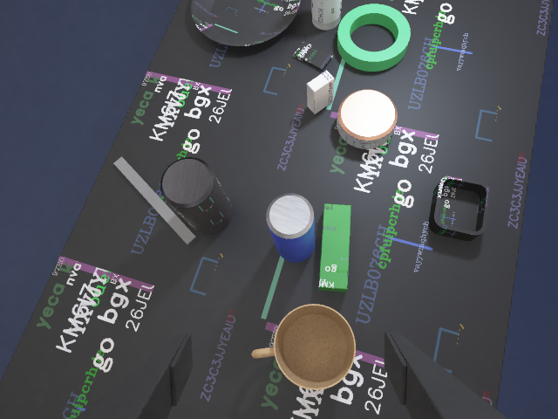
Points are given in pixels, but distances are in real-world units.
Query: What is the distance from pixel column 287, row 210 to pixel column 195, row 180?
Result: 11.9 centimetres
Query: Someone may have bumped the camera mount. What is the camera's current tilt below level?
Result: 70°
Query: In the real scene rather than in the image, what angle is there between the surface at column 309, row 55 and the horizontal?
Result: 0°
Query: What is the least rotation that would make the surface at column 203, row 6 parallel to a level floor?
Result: 33°
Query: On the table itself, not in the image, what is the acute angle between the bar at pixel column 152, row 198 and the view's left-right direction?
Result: 46°
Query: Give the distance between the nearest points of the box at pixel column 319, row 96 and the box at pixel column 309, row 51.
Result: 4.2 centimetres
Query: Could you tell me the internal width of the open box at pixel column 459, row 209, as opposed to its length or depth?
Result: 5.6 centimetres
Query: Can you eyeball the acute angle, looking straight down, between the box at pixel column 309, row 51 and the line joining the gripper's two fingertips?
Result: 36°
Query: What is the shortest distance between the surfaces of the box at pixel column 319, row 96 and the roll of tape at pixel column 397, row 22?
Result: 6.6 centimetres
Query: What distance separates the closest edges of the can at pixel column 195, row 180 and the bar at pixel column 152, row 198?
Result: 0.5 centimetres
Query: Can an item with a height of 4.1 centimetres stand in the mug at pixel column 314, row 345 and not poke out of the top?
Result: yes
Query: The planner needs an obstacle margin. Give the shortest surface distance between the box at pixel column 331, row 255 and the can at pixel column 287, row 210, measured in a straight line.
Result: 1.0 centimetres
